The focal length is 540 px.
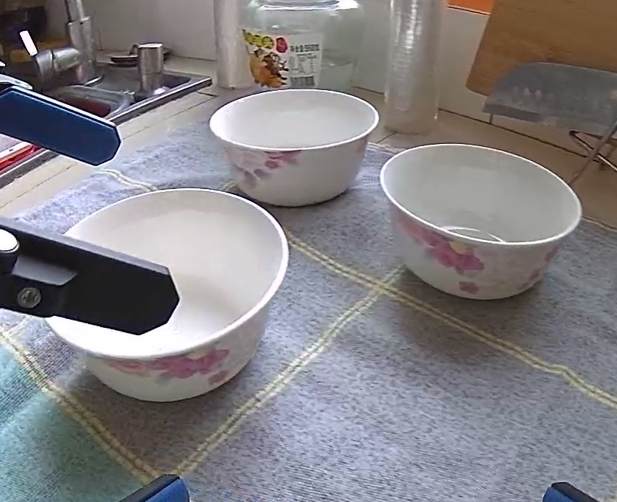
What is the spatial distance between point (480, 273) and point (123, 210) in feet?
0.579

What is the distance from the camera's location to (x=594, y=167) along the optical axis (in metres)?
0.428

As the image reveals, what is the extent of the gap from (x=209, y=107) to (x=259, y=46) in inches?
3.45

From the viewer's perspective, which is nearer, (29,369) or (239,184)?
(29,369)

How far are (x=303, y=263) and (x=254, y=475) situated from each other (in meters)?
0.135

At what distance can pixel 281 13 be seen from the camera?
468mm

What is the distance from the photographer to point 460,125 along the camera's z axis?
19.35 inches

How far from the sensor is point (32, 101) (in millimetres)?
182

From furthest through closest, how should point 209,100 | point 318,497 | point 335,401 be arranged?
point 209,100, point 335,401, point 318,497

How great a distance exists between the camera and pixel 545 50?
369 millimetres

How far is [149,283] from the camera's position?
12.6cm

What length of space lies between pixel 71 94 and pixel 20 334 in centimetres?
47.5

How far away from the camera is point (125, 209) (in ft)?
0.861

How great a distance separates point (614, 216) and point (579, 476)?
0.234 m

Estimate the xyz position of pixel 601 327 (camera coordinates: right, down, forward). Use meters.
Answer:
(0.155, 0.036, 0.260)

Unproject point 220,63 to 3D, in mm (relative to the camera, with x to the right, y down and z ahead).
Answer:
(-99, -209, 580)

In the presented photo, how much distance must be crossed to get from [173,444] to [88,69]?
0.615 metres

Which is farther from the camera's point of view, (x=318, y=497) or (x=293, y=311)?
(x=293, y=311)

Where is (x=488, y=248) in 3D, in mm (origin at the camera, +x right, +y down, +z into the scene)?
(81, -3, 239)

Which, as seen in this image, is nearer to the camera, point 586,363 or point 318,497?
point 318,497

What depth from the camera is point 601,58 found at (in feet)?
1.123

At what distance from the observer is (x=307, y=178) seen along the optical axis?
333mm

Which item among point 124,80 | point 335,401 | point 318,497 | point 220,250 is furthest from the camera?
point 124,80
